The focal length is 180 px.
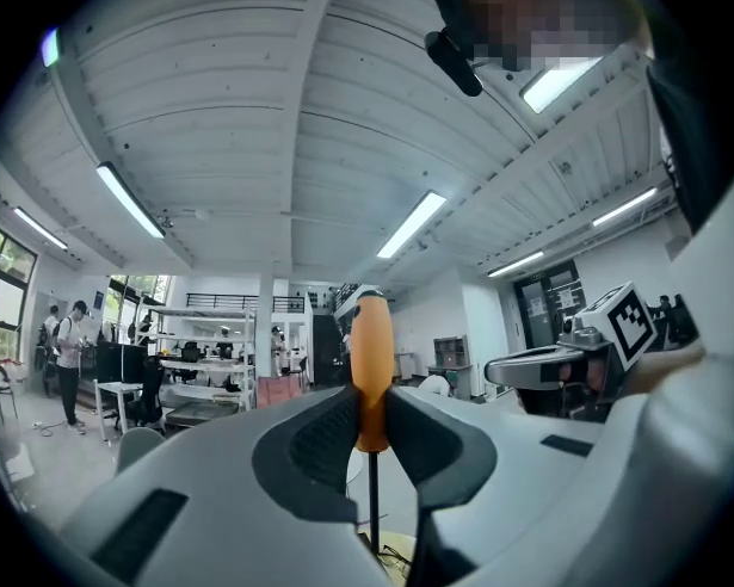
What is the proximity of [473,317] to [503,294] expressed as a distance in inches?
73.97

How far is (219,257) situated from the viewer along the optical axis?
2.828 m

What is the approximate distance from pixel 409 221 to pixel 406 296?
12.152ft

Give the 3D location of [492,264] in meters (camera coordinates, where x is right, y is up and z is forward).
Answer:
(2.876, 0.687, 3.634)

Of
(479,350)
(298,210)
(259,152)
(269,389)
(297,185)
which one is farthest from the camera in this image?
(479,350)

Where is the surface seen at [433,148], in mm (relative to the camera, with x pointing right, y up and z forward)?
(616, 1359, 1367)

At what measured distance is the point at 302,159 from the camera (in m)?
1.428

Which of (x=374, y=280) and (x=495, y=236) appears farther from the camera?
(x=374, y=280)

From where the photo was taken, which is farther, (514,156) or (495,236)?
(495,236)

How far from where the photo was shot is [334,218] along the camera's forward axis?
7.614ft

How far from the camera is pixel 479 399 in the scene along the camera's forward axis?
2819 mm

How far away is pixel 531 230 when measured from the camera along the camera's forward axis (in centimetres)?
250.1

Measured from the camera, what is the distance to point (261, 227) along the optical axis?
2.279 metres

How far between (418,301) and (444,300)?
2.987 feet

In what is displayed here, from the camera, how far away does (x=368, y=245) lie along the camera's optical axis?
301.8cm

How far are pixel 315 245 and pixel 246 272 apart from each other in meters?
1.475

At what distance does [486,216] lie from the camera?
2.274 metres

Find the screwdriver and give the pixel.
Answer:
(370, 371)
